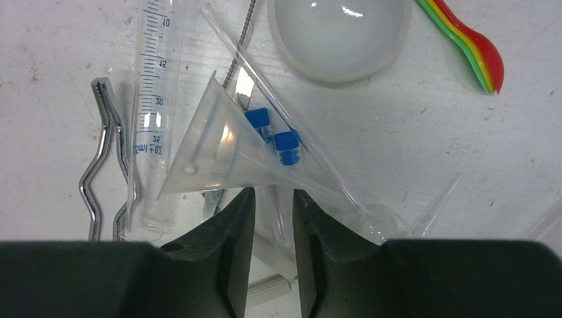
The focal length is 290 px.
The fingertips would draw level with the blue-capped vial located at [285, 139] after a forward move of 25 mm.
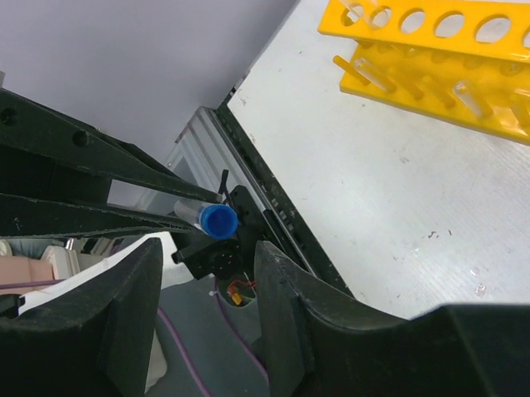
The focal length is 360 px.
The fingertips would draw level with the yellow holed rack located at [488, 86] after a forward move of 205 mm.
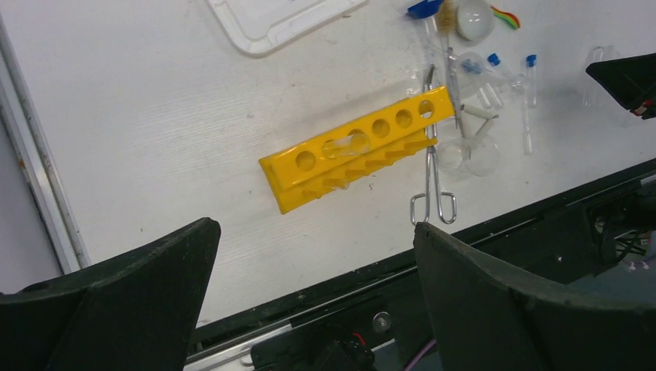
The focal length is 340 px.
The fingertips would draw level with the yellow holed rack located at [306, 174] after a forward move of 162 mm.
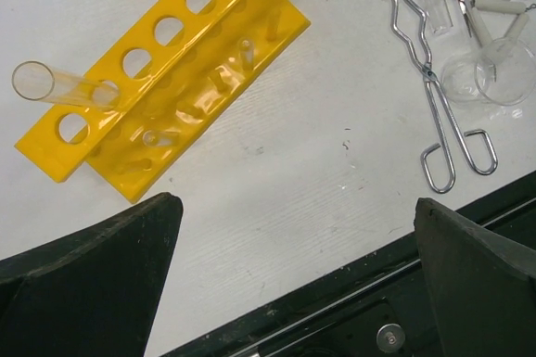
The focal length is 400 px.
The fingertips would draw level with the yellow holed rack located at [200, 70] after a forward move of 206 mm.
